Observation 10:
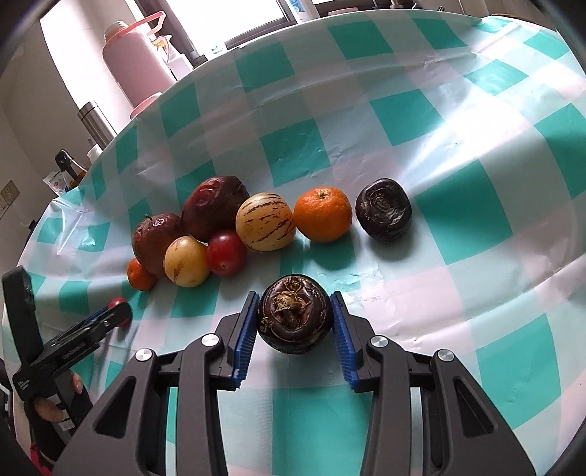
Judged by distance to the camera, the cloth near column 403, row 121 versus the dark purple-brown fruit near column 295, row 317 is farther.
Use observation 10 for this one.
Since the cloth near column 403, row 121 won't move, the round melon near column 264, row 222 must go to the right in the image to meet it.
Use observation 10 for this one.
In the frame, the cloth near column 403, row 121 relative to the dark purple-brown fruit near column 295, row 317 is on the right.
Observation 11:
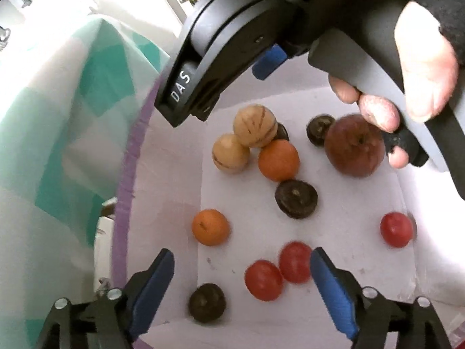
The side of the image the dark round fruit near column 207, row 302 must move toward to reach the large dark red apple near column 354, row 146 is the right.
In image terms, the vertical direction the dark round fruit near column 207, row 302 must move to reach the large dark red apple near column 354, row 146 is up.
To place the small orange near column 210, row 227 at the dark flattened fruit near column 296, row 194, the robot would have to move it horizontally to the right in the image.
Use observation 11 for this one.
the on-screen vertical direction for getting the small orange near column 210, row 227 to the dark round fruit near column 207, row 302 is down
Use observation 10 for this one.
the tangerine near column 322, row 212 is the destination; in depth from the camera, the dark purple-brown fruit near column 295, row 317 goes farther
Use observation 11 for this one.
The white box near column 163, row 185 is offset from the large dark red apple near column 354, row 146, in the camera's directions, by 17 cm to the left, 3 cm down and 4 cm forward.
